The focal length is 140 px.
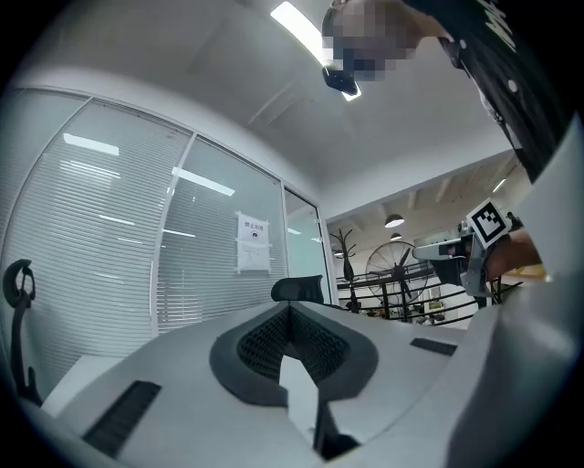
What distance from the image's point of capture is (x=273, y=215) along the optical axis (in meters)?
1.40

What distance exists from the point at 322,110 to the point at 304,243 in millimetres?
2113

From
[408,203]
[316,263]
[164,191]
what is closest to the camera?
[164,191]

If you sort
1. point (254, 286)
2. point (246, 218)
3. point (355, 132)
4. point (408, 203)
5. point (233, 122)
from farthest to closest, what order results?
point (408, 203)
point (355, 132)
point (233, 122)
point (246, 218)
point (254, 286)

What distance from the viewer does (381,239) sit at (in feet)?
15.37

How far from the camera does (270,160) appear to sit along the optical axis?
1.64 m

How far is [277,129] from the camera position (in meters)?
2.00

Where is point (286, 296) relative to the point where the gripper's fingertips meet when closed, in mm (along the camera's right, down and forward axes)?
(-26, 296, 623)

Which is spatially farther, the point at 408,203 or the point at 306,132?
the point at 408,203

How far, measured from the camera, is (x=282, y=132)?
2.06 meters

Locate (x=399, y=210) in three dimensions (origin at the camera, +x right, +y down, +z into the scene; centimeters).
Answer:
(446.3, -96.2, 469.9)

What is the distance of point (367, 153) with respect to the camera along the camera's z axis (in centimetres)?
207.8

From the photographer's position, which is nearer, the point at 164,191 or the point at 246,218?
the point at 164,191

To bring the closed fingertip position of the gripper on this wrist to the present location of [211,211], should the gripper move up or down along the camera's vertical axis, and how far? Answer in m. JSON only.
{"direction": "up", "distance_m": 0.217}

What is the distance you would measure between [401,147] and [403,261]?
187.0 centimetres

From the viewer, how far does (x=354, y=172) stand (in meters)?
2.20

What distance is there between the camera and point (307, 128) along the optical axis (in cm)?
203.8

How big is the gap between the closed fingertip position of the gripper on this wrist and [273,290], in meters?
0.74

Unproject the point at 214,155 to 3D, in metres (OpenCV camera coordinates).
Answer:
(-0.656, -0.693, 1.035)

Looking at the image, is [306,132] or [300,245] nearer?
[300,245]

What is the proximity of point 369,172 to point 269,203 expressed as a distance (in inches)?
71.63

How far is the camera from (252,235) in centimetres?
112.0

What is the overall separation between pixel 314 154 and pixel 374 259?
2.28 m

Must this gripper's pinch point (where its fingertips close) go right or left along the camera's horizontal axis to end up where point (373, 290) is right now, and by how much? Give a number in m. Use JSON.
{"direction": "right", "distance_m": 1.144}

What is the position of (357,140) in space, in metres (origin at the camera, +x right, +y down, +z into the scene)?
(1.310, -1.815, 2.201)

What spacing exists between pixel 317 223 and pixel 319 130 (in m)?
1.68

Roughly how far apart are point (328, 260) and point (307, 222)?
68.0 cm
